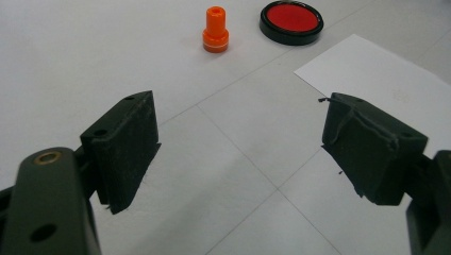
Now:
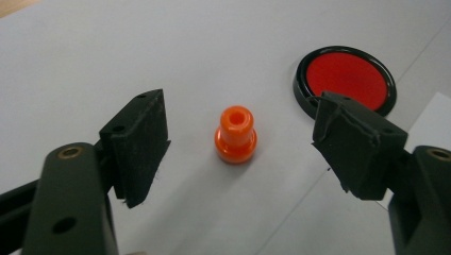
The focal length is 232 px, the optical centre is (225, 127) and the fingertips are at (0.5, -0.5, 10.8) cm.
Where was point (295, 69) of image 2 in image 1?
[259, 12]
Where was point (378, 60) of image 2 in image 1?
[315, 9]
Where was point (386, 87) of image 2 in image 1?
[317, 21]
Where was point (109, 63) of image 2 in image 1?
out of view
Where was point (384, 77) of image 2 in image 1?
[316, 17]
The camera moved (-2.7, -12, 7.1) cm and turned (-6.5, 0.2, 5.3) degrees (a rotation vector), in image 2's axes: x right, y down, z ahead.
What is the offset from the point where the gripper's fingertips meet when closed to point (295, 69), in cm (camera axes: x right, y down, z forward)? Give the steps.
Match in image 1: (259, 12)
Lens distortion: small
Without the rotation = (259, 12) rotated by (6.5, -0.2, -5.3) degrees = (248, -26)
Shift in y = -26 - 69 = -95 px
Pixels from centre = -26 - 127 = -153 px
Depth = (focal length * move down - pixels from centre * move ahead) / shift = (232 * (-12) - (-153) * 7.1) / (-95) = (-2784 - (-1086.3)) / (-95) = -1697.7 / (-95) = 17.9 cm
Right of the camera = (x - centre x) * depth / focal length = (295 - 225) * 17.9 / 232 = 5.4 cm
Down from the camera = (y - centre y) * depth / focal length = (69 - 127) * 17.9 / 232 = -4.5 cm
Offset = (right, down, depth) - fingertips = (5.4, -4.5, 17.9) - (0.5, -0.5, 10.8) = (4.9, -4.0, 7.1) cm
Between the fingers? no
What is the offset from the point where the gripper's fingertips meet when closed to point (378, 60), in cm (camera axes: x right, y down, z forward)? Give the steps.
Match in image 1: (315, 9)
Lens distortion: small
Without the rotation = (315, 9) rotated by (6.5, -0.2, -5.3) degrees = (307, -35)
Shift in y = -35 - 60 = -95 px
Pixels from centre = -35 - 127 = -162 px
Depth = (focal length * move down - pixels from centre * move ahead) / shift = (232 * (-12) - (-162) * 7.1) / (-95) = (-2784 - (-1150.2)) / (-95) = -1633.8 / (-95) = 17.2 cm
Right of the camera ~ 11.5 cm
Down from the camera ~ -5.1 cm
Offset = (right, down, depth) - fingertips = (11.5, -5.1, 17.2) - (0.5, -0.5, 10.8) = (11.0, -4.6, 6.4) cm
Between the fingers? no
